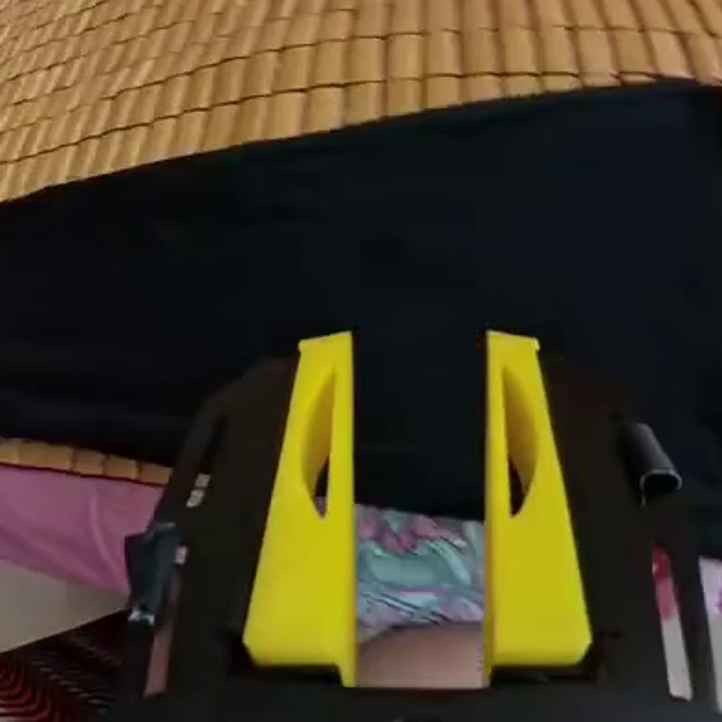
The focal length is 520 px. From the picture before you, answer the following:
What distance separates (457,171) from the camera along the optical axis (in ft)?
0.843

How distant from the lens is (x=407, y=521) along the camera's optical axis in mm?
226

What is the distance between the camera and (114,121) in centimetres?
34.4

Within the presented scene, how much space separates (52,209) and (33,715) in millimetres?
428

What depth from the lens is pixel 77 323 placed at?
29.5 centimetres

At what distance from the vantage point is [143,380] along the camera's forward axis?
0.272m

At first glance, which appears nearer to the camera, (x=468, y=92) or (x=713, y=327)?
(x=713, y=327)

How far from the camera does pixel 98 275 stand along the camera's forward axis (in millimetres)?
300

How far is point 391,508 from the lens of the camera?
22.7 cm

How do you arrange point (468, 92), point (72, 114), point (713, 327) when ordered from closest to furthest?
point (713, 327), point (468, 92), point (72, 114)

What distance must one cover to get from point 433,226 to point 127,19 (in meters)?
0.384

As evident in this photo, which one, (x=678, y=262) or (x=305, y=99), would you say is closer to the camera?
(x=678, y=262)

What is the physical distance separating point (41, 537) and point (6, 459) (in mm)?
54

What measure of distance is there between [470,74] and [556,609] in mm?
299

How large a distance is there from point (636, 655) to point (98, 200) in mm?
369

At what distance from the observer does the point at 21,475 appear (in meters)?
0.286

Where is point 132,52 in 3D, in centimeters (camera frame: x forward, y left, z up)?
(37.2, 20.1, 25.7)

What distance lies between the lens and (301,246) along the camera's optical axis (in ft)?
0.876

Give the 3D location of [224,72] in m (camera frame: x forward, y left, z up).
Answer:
(0.325, 0.100, 0.200)

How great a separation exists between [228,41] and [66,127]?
15.0 centimetres

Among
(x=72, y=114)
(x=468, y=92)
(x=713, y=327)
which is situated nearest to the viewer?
(x=713, y=327)

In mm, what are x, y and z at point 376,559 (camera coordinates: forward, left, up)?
(228, -6, -91)
